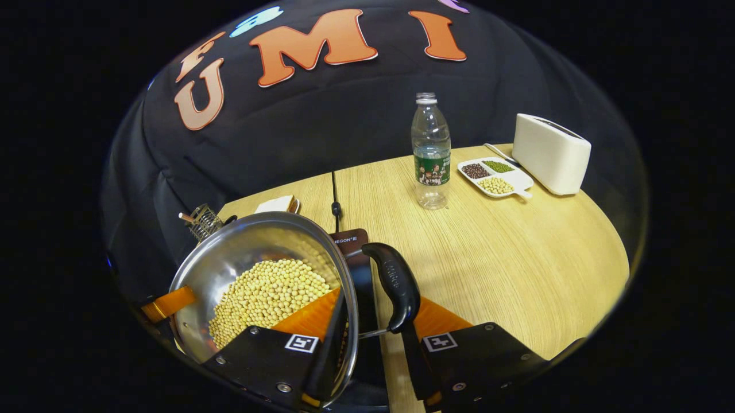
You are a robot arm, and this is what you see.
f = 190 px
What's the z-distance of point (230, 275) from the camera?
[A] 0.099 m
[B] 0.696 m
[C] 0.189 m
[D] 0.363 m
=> C
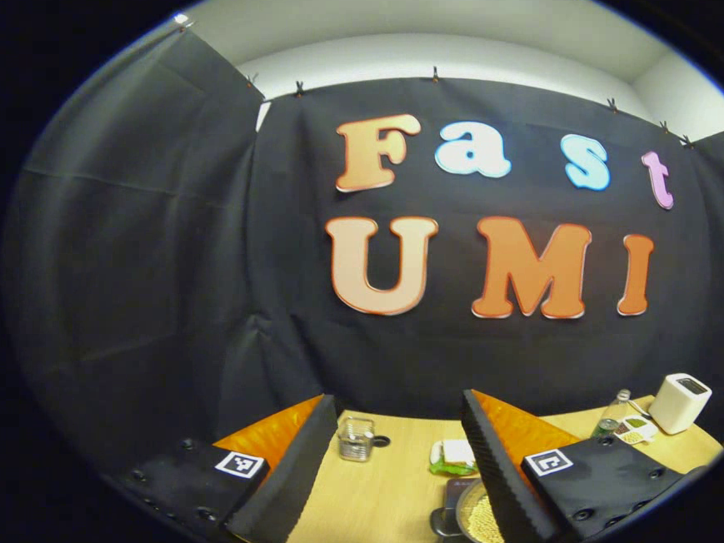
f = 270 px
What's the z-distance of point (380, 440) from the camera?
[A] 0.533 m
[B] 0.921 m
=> A
